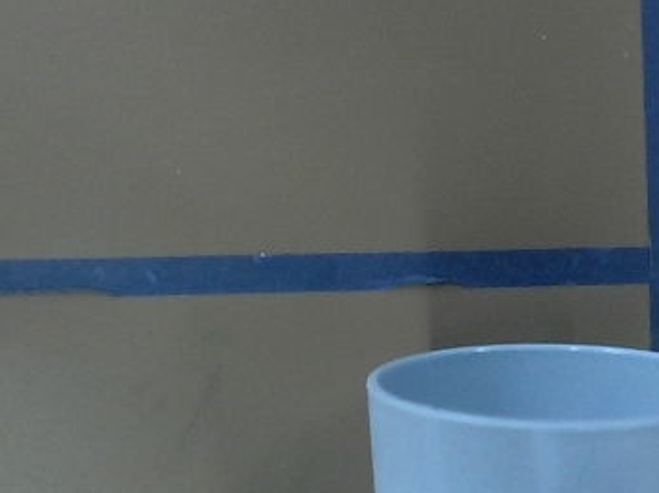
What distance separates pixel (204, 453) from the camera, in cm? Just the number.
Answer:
22.7
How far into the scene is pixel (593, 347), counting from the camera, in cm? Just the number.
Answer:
21.9
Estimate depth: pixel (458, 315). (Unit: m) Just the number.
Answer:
0.228
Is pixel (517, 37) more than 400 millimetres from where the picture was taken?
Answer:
Nope.
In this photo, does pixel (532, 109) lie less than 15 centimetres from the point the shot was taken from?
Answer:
Nope.
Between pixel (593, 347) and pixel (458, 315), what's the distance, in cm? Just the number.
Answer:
3.5
